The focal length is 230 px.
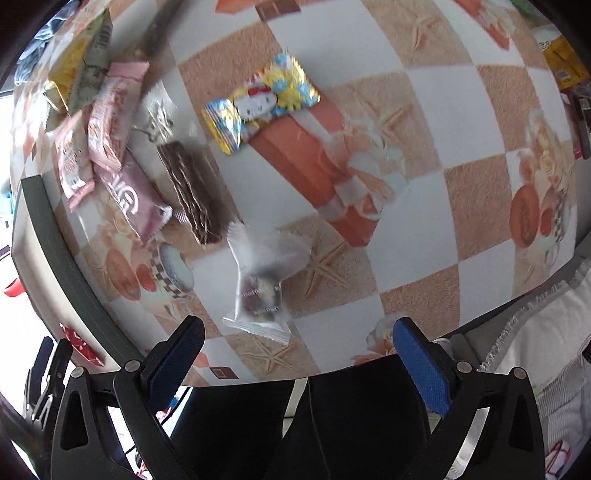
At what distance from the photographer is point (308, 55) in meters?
0.110

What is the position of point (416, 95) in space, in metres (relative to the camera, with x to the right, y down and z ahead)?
(0.081, -0.106, 0.113)

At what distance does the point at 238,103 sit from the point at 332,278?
0.475 ft

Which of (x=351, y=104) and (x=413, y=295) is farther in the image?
(x=413, y=295)

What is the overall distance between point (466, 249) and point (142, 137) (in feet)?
0.936

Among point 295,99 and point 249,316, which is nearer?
point 295,99

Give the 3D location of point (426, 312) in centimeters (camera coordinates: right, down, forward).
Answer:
(11.8, 5.5, 17.9)

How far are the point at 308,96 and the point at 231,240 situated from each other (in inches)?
4.58

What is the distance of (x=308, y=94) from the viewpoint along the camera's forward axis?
0.395ft

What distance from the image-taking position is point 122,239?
17.9 cm

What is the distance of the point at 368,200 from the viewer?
14.7cm

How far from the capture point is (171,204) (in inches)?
6.33

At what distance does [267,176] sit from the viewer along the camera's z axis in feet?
0.482

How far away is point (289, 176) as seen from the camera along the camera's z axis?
0.146 m

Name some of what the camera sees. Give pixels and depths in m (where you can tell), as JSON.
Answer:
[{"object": "brown wafer bar", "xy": [195, 192], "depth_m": 0.149}, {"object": "cartoon-cat candy", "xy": [258, 103], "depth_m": 0.126}, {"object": "clear wrapped sweet", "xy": [262, 284]}, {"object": "checked tablecloth", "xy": [461, 122], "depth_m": 0.114}]

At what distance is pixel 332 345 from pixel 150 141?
9.50 inches

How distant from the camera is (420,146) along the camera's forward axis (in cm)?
12.7
